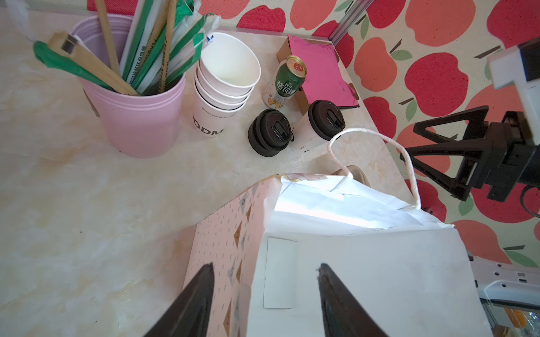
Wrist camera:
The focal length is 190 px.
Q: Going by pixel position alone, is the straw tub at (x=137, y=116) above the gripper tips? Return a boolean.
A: True.
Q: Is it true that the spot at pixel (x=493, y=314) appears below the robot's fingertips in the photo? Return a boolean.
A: True.
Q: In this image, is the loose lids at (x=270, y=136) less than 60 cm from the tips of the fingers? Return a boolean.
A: True
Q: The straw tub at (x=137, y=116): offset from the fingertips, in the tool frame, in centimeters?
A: Left by 14.8 cm, up by 3.5 cm, forward by 16.2 cm.
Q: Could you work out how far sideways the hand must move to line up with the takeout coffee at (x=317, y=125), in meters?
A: Right by 0.110 m.
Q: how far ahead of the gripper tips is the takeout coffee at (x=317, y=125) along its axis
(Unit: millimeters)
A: About 317 mm.
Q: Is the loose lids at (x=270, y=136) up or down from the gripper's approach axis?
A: Down.
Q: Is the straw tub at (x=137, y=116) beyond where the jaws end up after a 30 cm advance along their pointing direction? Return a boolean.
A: False
